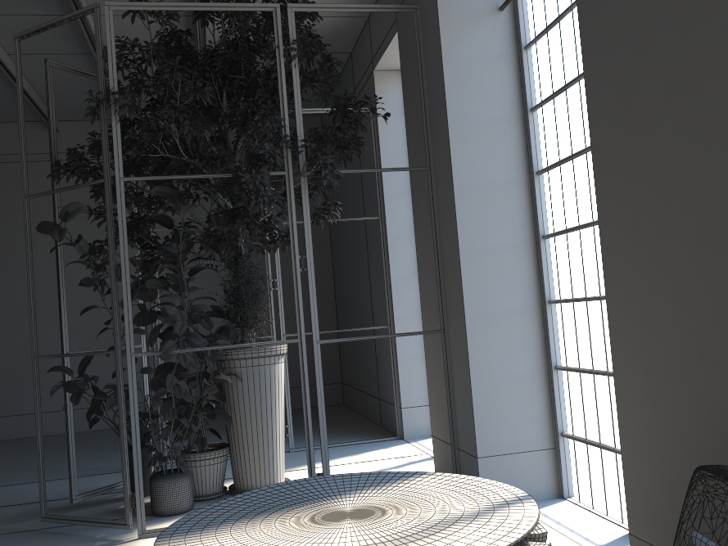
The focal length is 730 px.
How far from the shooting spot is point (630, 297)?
2.76 m

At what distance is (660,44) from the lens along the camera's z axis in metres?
2.48

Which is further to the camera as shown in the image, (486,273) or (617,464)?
(486,273)

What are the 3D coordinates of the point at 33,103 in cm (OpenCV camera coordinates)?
(-411, -211, 906)

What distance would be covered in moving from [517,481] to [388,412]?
10.9ft

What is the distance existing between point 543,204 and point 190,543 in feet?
9.73

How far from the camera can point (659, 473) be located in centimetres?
265

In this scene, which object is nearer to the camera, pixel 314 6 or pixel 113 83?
pixel 113 83

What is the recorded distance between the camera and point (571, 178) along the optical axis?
4.31 meters

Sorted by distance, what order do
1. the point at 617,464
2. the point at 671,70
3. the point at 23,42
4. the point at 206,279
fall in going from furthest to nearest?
the point at 206,279 > the point at 23,42 > the point at 617,464 > the point at 671,70

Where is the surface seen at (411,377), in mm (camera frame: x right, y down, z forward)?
(478, 1055, 7300)

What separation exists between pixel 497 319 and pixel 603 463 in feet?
3.52

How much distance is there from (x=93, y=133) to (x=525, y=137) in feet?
10.2

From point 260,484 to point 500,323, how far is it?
220 cm

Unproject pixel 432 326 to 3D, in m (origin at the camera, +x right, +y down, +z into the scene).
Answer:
(0.50, 0.39, 5.32)

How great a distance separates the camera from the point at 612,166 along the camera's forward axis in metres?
2.82

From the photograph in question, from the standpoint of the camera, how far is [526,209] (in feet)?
15.6

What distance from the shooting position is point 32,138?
1010 cm

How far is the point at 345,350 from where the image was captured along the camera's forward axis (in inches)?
401

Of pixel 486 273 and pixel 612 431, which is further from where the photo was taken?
pixel 486 273

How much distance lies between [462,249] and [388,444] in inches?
119

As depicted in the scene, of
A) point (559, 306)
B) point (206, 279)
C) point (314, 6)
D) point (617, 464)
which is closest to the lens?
point (617, 464)

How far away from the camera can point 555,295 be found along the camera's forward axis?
4.61 metres
